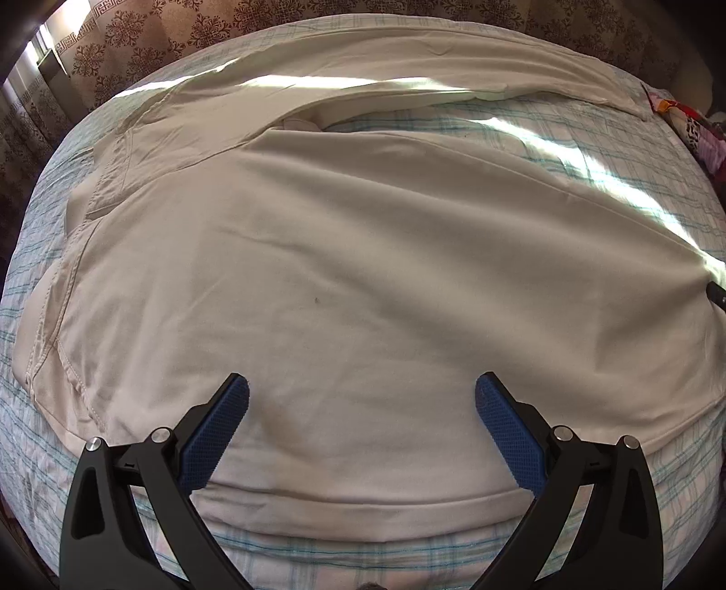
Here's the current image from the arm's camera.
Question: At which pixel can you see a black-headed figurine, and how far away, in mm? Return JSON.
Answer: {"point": null, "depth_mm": null}

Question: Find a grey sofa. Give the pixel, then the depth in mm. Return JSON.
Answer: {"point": null, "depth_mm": null}

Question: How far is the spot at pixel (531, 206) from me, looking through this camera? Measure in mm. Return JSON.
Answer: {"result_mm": 130}

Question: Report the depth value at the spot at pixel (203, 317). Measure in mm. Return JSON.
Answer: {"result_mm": 125}

